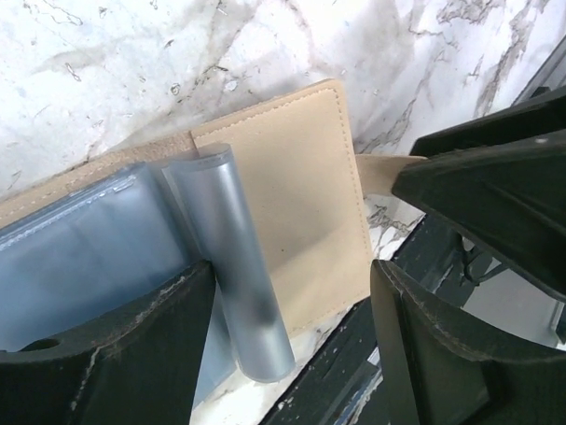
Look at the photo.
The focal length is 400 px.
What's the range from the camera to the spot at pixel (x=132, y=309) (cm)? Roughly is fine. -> 10
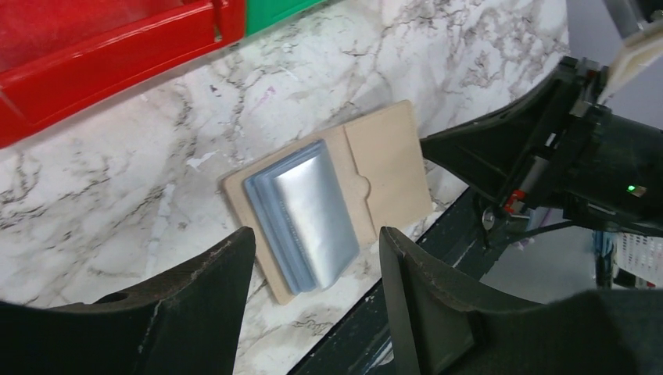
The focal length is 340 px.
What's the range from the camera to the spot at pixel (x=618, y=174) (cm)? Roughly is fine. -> 20
